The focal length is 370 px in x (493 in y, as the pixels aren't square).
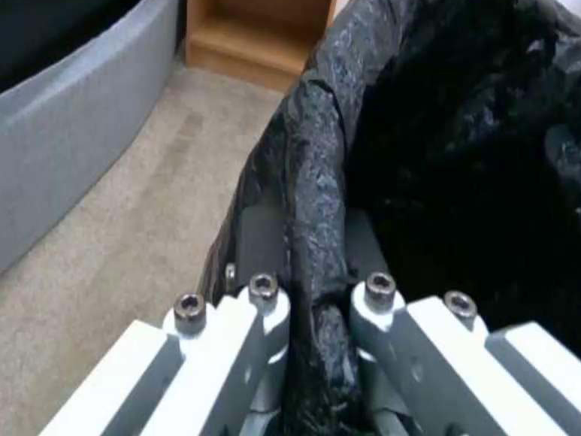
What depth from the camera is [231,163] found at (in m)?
0.82

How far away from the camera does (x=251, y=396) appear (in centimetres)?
8.0

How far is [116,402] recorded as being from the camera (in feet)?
0.21

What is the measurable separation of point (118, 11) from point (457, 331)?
32.45 inches

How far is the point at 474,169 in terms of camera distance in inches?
8.30

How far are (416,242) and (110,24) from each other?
27.96 inches

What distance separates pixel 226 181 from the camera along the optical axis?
2.551 ft

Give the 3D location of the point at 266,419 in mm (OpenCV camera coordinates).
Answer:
(-6, 39, 95)

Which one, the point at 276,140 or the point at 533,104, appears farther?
the point at 533,104

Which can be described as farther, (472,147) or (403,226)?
(403,226)

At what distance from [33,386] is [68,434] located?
0.51 meters

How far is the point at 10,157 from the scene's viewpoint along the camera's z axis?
489mm

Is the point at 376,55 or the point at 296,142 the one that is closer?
the point at 296,142

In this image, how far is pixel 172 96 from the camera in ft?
3.07

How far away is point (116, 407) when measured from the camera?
0.06 metres

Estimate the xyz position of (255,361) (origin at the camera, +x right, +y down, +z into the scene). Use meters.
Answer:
(-0.008, 0.024, 0.081)

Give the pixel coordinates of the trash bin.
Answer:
[475,118]

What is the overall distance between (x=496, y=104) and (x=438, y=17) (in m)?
0.06
